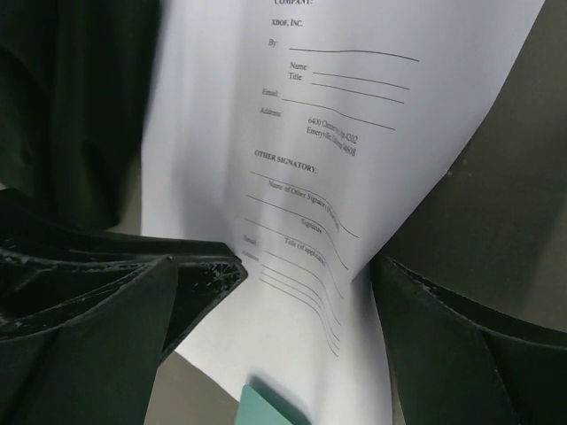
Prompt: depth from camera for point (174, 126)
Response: 21.1 centimeters

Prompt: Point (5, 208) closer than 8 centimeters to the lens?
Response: no

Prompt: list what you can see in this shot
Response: printed paper form, black gripper fingers, dark fabric-like item, teal piece, dark surface

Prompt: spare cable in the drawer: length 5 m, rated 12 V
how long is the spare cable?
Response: The spare cable is 5 m long.

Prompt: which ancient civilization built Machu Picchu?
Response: Machu Picchu was built by the Inca.

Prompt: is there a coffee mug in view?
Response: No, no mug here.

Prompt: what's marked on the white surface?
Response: It has black printed text with blank lines to fill in, like a signature form.

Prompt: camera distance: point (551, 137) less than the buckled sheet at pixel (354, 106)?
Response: yes

